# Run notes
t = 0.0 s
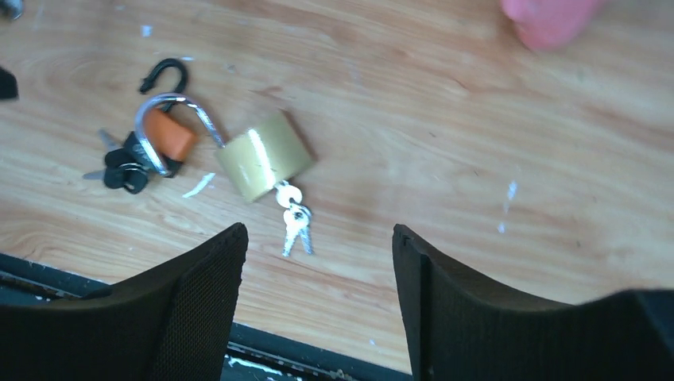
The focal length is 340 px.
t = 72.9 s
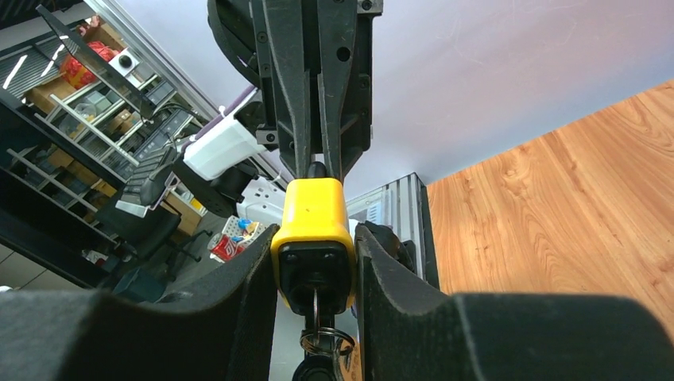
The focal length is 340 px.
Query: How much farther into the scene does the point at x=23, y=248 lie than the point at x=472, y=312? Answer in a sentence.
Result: Measured from the camera, the point at x=23, y=248 sits behind the point at x=472, y=312 by 331.2cm.
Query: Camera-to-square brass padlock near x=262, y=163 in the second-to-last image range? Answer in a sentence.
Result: The square brass padlock near x=262, y=163 in the second-to-last image lies at roughly 27.6cm from the camera.
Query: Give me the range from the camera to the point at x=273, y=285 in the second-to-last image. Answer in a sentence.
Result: The point at x=273, y=285 in the second-to-last image sits 29.9cm from the camera.
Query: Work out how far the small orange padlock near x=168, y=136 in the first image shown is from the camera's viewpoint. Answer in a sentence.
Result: In camera coordinates, the small orange padlock near x=168, y=136 in the first image shown has a depth of 27.0cm.
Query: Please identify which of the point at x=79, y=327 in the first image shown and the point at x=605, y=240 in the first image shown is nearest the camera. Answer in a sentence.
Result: The point at x=79, y=327 in the first image shown and the point at x=605, y=240 in the first image shown differ in depth, and the closer of them is the point at x=79, y=327 in the first image shown.
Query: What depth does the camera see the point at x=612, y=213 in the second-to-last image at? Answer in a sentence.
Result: The z-distance from the camera to the point at x=612, y=213 in the second-to-last image is 27.8cm.
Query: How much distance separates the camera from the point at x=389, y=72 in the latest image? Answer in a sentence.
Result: The estimated depth of the point at x=389, y=72 in the latest image from the camera is 67.4cm.
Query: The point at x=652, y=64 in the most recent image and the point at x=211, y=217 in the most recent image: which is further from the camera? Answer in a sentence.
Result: Out of the point at x=652, y=64 in the most recent image and the point at x=211, y=217 in the most recent image, the one further from the camera is the point at x=211, y=217 in the most recent image.
